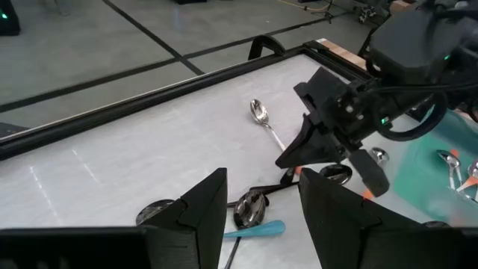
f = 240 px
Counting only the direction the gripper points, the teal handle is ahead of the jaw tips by 14.8 centimetres.
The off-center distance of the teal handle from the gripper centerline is 2.9 centimetres to the right.
